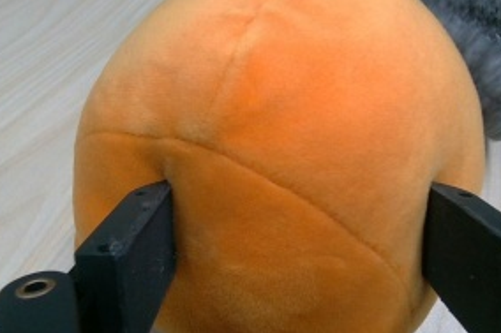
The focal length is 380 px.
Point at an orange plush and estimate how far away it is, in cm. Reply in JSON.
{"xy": [284, 97], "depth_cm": 7.8}
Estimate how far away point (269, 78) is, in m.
0.08
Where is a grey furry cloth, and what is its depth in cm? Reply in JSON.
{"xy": [494, 6], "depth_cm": 17.3}
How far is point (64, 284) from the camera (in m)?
0.06
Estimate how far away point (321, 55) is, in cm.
7.9
